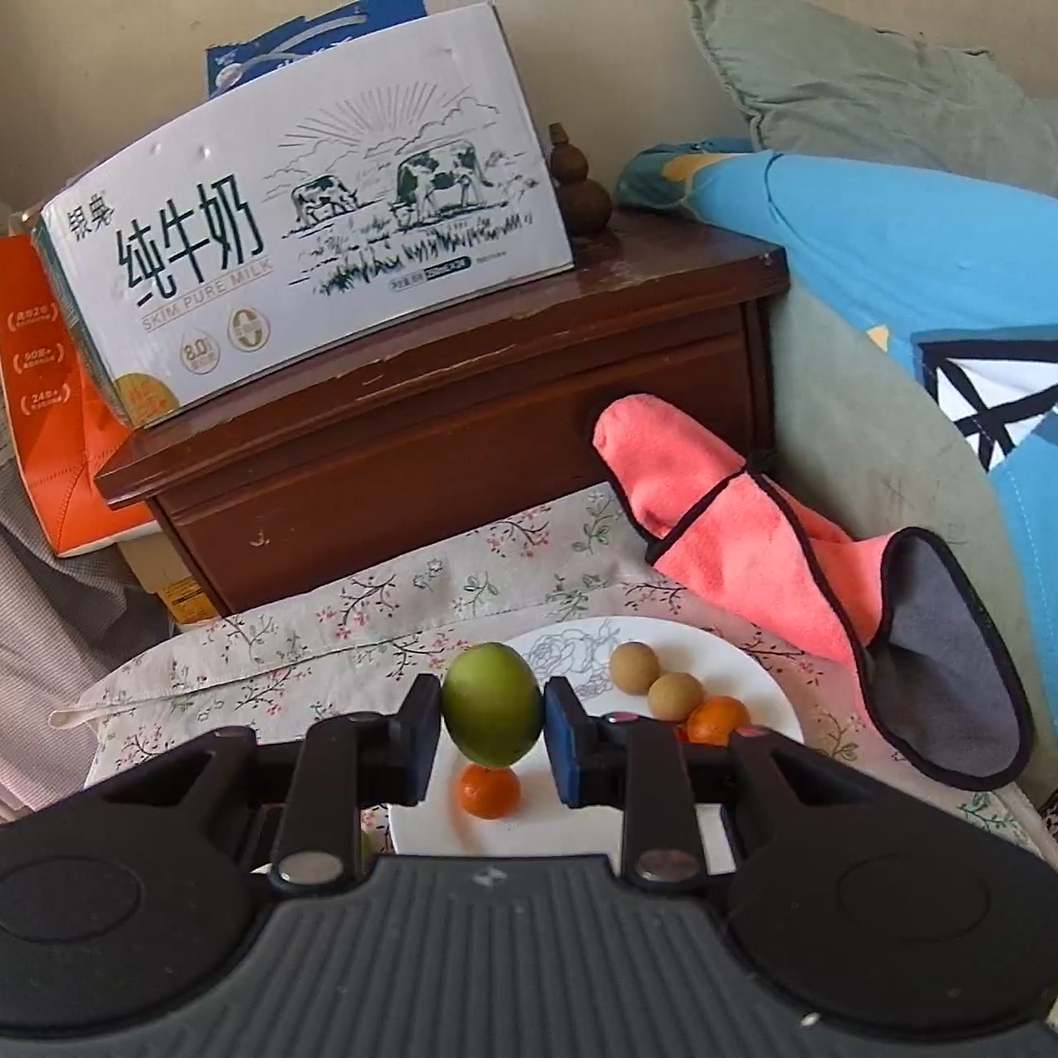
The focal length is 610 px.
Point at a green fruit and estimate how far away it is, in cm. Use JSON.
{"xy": [489, 688], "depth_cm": 13.1}
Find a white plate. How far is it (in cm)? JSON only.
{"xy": [575, 648], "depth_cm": 34.5}
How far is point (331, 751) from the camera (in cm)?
8.5
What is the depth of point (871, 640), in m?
0.273
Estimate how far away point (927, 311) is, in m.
0.203
